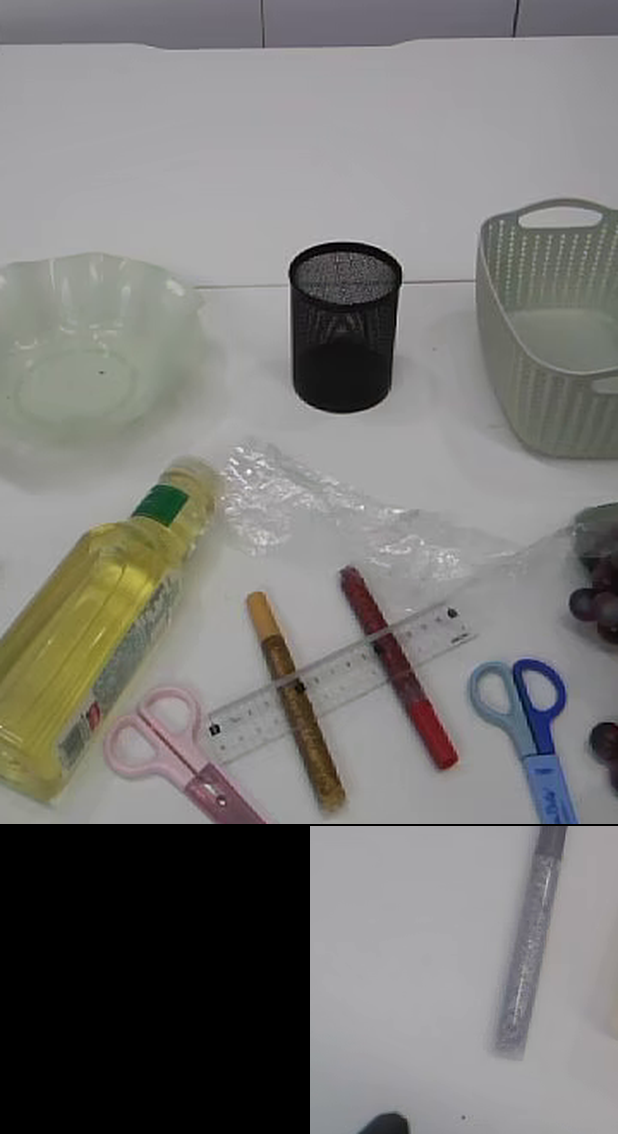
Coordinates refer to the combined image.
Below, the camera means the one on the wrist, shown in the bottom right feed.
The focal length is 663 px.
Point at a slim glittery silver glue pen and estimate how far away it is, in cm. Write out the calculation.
Pixel: (533, 926)
Opposite edges: (516, 921), (548, 928)
Size in the image = sqrt((548 - 516)^2 + (928 - 921)^2) = 33 px
Actual size: about 1.5 cm
Distance = focal length * actual size / size in the image = 663 * 1.5 / 33 = 30.1 cm
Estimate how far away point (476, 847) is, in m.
0.315
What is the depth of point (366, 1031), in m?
0.293
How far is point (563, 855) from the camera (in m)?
0.325
